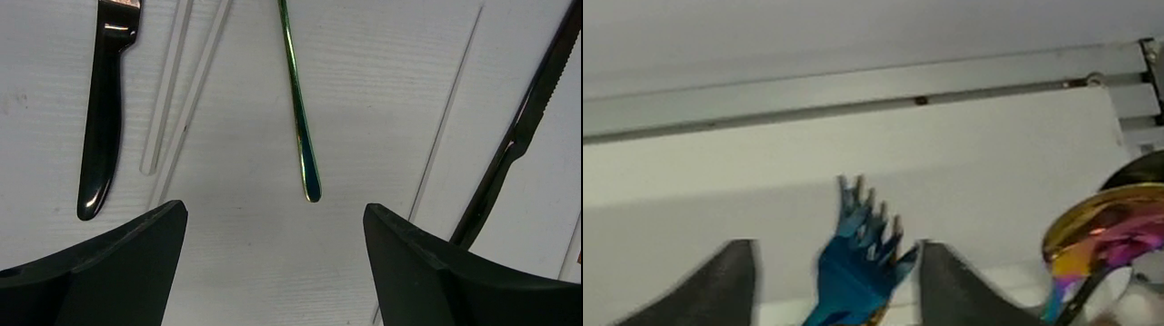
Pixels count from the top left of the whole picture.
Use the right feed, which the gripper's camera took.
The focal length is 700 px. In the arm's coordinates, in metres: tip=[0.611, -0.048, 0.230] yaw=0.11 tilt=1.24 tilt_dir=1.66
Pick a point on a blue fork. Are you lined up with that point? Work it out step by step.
Blue fork: at (858, 264)
Spot straight below the gripper: (827, 315)
Offset right in the picture ≈ 0.008 m
Offset up in the picture ≈ 0.010 m
Picture right, in the arm's axes = (cos(yaw), sin(yaw)) = (cos(0.11), sin(0.11)) = (0.994, 0.110)
Picture up, in the arm's axes = (-sin(yaw), cos(yaw)) = (-0.110, 0.994)
Move = offset right · picture right + offset up · picture up = 0.008 · (0.994, 0.110) + 0.010 · (-0.110, 0.994) = (0.007, 0.011) m
Goal = tip + move = (0.611, -0.048) + (0.007, 0.011) = (0.618, -0.037) m
Distance to move = √(0.007² + 0.011²) = 0.013 m
Lined up (within 0.02 m)? 0.013 < 0.02, so yes
